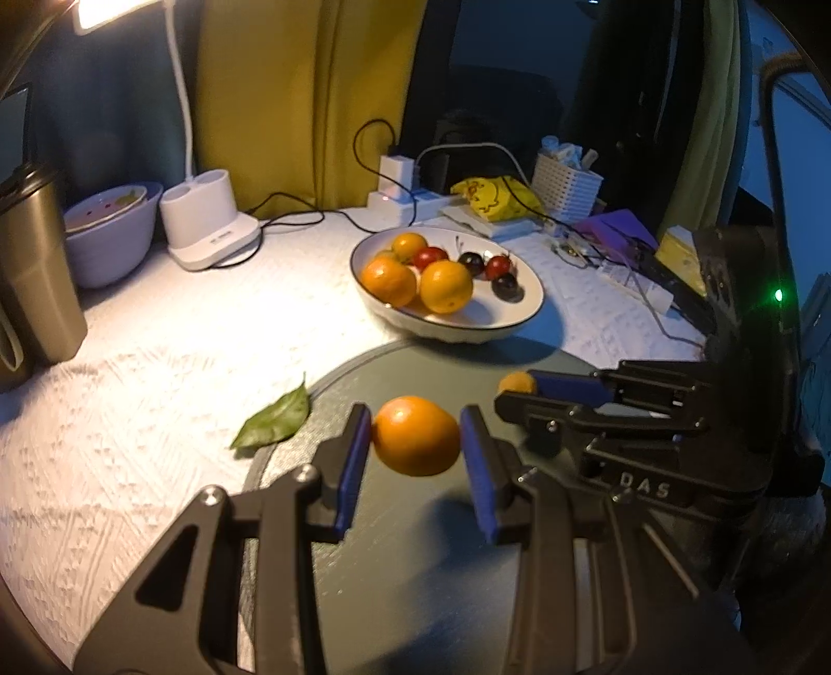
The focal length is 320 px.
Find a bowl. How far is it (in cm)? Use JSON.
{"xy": [474, 329], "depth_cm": 21.7}
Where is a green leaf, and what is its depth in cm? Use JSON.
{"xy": [281, 420], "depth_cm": 17.1}
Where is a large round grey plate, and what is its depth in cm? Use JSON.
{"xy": [414, 594], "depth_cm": 11.4}
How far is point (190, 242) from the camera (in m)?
0.280
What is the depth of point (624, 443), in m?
0.100
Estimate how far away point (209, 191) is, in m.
0.269
